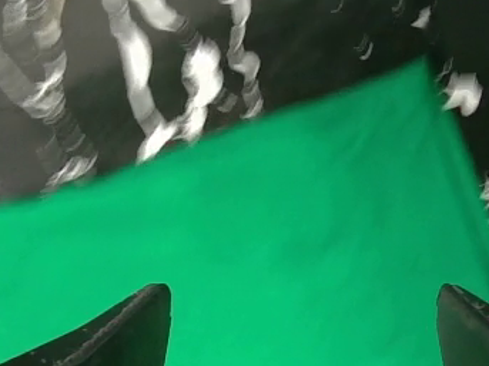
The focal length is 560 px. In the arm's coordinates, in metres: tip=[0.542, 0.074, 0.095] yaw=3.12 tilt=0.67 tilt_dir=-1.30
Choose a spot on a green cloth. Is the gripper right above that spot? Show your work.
Green cloth: pixel (307, 234)
Spot straight below the gripper: (348, 229)
Gap right in the picture ≈ -0.017 m
Gap up in the picture ≈ -0.003 m
Picture right, in the arm's axes = (cos(yaw), sin(yaw)) = (cos(3.12), sin(3.12)) = (-1.000, 0.022)
Picture up, in the arm's axes = (-sin(yaw), cos(yaw)) = (-0.022, -1.000)
Move = gap right × picture right + gap up × picture up = -0.017 × (-1.000, 0.022) + (-0.003) × (-0.022, -1.000) = (0.017, 0.003) m
Goal = tip + move = (0.542, 0.074) + (0.017, 0.003) = (0.559, 0.077) m
Length of the move = √(0.017² + 0.003²) = 0.017 m
Lined up (within 0.02 m)? 0.017 < 0.02, so yes
